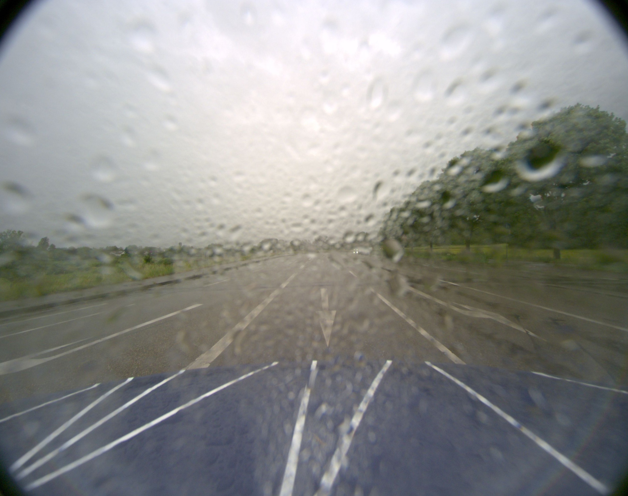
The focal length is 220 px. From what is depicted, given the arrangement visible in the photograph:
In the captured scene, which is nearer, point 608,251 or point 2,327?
point 2,327

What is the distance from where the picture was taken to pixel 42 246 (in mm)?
30807

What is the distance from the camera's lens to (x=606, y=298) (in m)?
6.49

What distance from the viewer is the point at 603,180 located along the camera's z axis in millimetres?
13687

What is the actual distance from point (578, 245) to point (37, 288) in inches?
2680

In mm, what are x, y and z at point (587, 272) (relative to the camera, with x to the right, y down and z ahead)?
(14358, 1140, 11645)

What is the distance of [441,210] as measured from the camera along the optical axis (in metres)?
24.9

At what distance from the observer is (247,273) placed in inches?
649

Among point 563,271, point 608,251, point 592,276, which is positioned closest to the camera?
point 592,276

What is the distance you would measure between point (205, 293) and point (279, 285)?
307 centimetres

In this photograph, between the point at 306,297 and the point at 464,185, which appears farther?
the point at 464,185

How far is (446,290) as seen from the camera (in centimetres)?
770

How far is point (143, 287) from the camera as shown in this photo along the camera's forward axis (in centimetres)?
1100

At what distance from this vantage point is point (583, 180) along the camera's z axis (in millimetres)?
13660

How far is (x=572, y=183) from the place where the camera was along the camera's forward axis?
573 inches

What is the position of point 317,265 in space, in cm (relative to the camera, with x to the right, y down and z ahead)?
(23, 135, 2044)

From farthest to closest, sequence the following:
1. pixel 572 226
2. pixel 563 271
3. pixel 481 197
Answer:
1. pixel 572 226
2. pixel 481 197
3. pixel 563 271

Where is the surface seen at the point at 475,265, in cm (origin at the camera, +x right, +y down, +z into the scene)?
(1221, 113, 1681)

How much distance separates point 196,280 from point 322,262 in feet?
42.5

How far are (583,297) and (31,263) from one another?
50610 millimetres

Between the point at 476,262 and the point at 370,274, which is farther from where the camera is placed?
the point at 476,262

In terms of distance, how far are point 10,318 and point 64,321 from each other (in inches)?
98.2

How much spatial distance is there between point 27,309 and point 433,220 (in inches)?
1366
